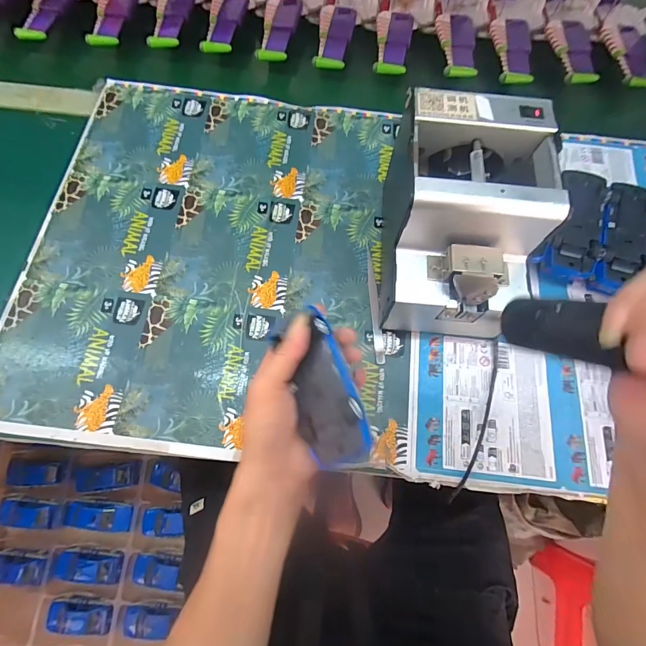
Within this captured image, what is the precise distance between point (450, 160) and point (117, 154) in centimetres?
39.4

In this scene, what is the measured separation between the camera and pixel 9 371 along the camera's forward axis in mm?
370

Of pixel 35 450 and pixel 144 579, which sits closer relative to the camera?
pixel 144 579

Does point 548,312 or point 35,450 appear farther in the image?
point 35,450

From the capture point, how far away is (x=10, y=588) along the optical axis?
0.736 metres

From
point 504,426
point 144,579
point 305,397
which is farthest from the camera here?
point 144,579

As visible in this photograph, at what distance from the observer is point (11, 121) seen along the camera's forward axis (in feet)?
1.513

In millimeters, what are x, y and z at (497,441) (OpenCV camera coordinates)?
(171, 116, 359)

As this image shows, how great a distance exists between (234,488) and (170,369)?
142 mm

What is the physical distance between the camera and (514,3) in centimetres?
54.8

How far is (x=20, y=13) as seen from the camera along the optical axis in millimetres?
518

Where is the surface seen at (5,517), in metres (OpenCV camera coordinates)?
(-0.635, 0.390, 0.755)

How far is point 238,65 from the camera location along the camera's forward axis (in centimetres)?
56.0

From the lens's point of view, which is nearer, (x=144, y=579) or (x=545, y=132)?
(x=545, y=132)

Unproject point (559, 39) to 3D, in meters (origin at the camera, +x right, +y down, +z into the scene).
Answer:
(0.346, -0.414, 0.522)

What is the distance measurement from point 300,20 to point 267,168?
10.92 inches

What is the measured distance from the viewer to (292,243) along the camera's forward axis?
1.392 feet

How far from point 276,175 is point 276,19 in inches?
9.79

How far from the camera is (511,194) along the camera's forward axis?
0.917ft

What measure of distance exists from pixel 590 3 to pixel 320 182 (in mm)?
519

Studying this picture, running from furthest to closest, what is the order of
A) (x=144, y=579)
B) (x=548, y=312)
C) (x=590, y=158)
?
(x=144, y=579)
(x=590, y=158)
(x=548, y=312)

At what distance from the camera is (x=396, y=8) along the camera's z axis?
0.536m

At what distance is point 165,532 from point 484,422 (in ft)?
2.193
